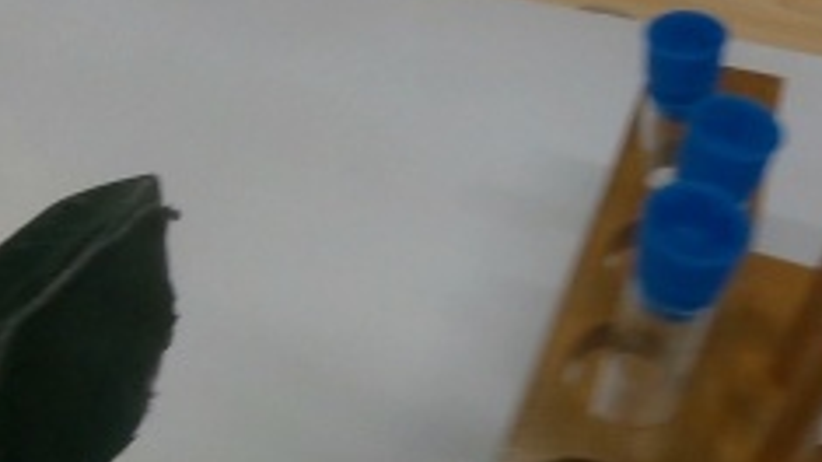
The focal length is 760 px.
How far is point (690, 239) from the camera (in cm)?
11.5
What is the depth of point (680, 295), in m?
0.116
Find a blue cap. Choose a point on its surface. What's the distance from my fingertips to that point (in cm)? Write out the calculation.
Where the fingertips would meet: pixel (485, 215), depth ≈ 11.2 cm
Blue cap: pixel (690, 232), depth ≈ 11.6 cm
Ahead = object depth − fingertip depth = 11.6 − 11.2 = 0.4 cm
Right of the fingertips ≈ 3.2 cm
Down from the fingertips ≈ 0.3 cm
Distance = √(ahead² + right² + down²) = √(0.4² + 3.2² + 0.3²) = 3.2 cm
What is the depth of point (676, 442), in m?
0.205
